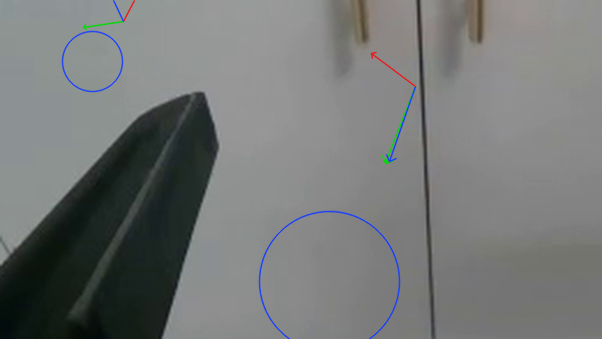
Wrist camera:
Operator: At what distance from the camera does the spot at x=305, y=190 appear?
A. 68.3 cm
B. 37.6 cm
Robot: A
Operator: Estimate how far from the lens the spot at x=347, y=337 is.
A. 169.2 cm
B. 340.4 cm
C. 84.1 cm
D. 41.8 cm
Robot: C
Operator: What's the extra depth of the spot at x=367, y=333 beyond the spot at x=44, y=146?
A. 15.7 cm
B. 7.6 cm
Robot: A
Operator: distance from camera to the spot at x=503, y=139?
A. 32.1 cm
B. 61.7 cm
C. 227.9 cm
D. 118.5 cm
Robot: B
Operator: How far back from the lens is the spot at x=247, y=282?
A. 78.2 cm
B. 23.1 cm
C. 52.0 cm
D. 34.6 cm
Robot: A
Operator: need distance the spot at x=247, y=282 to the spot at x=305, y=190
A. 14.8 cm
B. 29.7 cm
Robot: A
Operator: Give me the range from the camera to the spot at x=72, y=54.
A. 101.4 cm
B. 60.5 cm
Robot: B
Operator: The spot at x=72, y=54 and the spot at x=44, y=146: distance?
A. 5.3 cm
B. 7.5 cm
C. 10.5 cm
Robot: C
